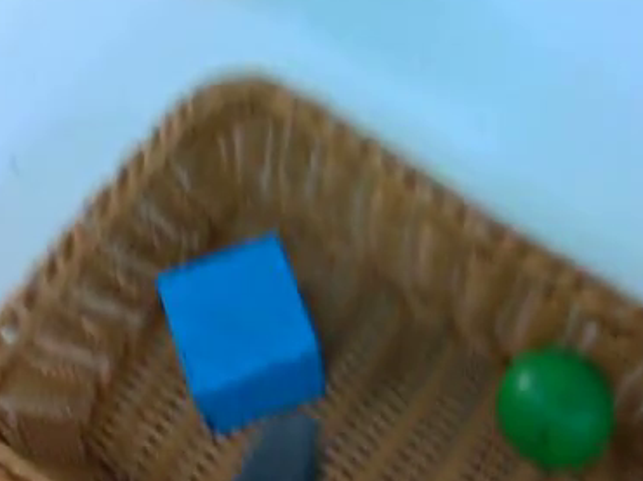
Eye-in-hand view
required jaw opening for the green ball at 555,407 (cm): 4.3
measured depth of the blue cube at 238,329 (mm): 390
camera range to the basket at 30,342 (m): 0.401
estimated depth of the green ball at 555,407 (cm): 39.2
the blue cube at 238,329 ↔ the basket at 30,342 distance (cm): 8.1
